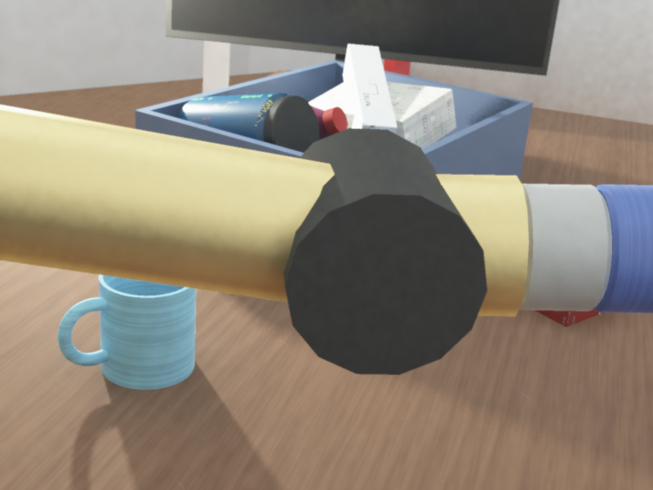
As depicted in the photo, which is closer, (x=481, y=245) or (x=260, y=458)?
(x=481, y=245)

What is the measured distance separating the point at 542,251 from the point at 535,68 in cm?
98.7

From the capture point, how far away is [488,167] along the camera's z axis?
1072 millimetres

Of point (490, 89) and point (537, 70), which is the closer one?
point (537, 70)

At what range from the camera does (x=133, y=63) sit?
4.394 m

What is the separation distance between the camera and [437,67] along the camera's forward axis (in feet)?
16.078

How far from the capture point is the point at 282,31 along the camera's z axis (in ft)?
4.504

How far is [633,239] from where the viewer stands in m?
0.421

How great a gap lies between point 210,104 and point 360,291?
0.622 meters

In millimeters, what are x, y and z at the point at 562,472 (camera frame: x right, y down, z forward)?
(168, 161, 640)

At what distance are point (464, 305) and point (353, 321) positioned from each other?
0.051 m

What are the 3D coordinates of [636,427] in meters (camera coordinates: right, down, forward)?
(0.240, 0.141, 0.700)

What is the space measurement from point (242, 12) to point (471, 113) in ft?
1.346

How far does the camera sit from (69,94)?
4.171 m

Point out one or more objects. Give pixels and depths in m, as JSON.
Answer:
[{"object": "box", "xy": [368, 89], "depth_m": 1.072}]

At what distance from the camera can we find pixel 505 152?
110.9 cm

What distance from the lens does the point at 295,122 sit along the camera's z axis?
0.945 m

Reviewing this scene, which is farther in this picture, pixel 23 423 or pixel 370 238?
pixel 23 423
